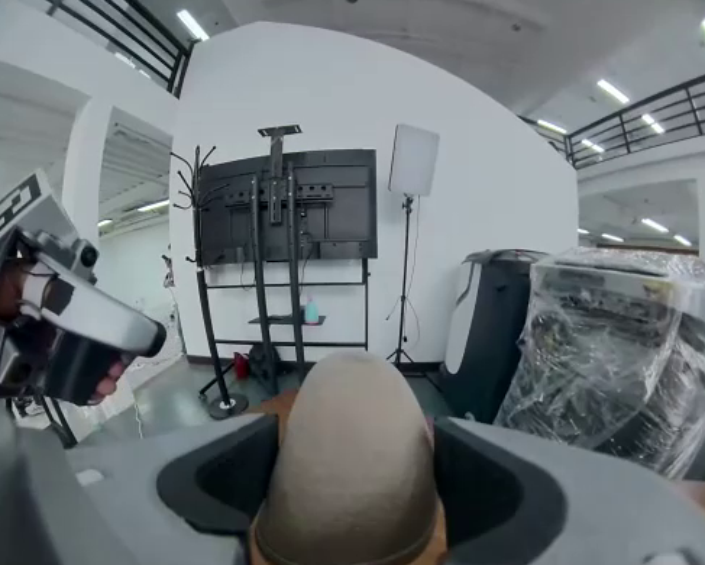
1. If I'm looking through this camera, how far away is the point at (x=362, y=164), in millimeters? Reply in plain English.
The point at (x=362, y=164) appears at a camera distance of 1233mm.
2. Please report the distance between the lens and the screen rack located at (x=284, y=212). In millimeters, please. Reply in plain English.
The depth of the screen rack located at (x=284, y=212) is 1195mm.
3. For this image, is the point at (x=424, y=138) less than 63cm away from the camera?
no
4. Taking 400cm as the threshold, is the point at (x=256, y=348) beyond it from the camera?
no
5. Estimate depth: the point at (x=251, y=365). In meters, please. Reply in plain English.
In camera coordinates, the point at (x=251, y=365) has a depth of 1.622m.
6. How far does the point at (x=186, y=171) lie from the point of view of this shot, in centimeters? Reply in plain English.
The camera is separated from the point at (x=186, y=171) by 155.0cm.
